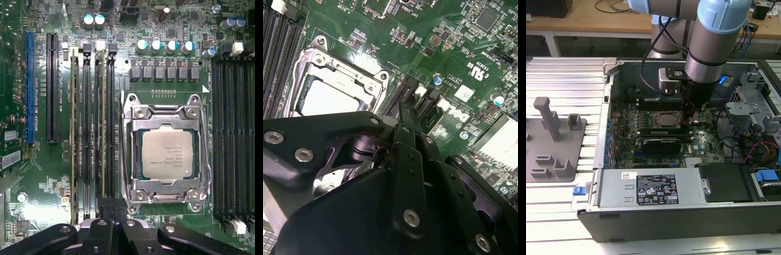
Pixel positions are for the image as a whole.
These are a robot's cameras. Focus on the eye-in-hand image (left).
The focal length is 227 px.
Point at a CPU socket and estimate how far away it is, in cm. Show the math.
Location: (166, 149)
Edge pixels: (121, 152), (208, 152)
Apparent size = 208 - 121 = 87 px
Physical size ≈ 7.5 cm
Distance = focal length × physical size / apparent size = 227 × 7.5 / 87 = 19.6 cm
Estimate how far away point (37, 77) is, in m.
0.19
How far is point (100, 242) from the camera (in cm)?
8.9
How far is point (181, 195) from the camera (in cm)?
19.1
